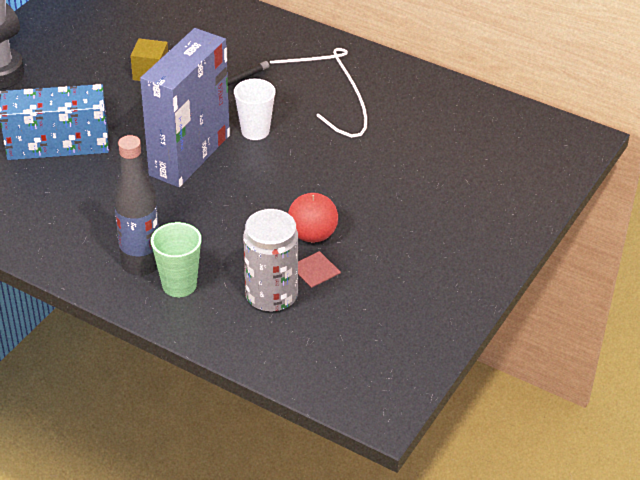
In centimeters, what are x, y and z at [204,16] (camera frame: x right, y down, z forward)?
(-21.0, -40.7, 261.0)

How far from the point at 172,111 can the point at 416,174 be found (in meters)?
0.41

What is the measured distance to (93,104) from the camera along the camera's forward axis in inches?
89.33

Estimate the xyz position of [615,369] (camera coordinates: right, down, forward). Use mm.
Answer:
(623, 273, 3024)

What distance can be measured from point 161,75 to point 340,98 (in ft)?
1.29

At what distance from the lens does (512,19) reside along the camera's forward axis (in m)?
2.45

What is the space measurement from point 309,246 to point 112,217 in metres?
0.31

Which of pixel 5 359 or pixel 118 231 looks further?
pixel 5 359

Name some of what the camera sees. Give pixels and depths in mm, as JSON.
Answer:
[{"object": "jar", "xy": [271, 260], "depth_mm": 1997}, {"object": "box", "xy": [54, 122], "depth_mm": 2271}]

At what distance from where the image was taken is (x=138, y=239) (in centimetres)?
207.4

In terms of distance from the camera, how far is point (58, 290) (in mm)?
2100

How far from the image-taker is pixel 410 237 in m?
2.19

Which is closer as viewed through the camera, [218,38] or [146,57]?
[218,38]

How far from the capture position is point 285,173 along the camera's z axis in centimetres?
229.7

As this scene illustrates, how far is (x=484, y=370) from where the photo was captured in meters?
3.02

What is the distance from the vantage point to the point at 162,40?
255.5 centimetres

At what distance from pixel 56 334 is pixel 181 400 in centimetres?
33.3
